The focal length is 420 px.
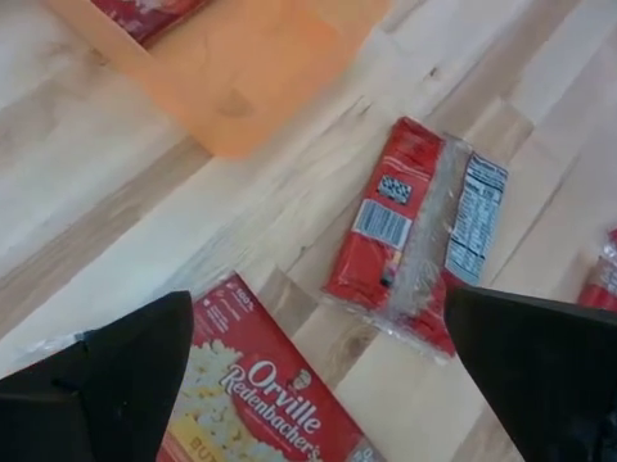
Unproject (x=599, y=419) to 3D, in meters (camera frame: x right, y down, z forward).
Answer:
(0.043, 0.028, 0.064)

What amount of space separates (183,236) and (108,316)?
7.4cm

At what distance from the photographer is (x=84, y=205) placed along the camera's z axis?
289 millimetres

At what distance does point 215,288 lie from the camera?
28.7cm

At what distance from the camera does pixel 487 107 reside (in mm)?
405

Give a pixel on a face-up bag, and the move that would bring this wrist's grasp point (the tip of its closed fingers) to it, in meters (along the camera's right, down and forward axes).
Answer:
(252, 390), offset (-0.039, 0.083, 0.154)

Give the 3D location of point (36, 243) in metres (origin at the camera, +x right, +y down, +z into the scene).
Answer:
(-0.187, 0.008, 0.272)

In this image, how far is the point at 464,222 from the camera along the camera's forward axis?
1.130 feet

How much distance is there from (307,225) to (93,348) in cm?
25.9

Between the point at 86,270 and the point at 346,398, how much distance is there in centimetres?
19.9

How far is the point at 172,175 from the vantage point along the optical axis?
0.315 metres

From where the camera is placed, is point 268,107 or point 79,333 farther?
point 268,107

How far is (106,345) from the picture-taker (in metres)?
0.072

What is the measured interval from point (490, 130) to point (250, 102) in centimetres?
22.3

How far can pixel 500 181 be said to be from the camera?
0.373 metres

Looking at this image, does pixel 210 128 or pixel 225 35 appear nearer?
pixel 210 128

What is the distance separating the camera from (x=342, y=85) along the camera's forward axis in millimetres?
379

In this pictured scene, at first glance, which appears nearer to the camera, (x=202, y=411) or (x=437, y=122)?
(x=202, y=411)
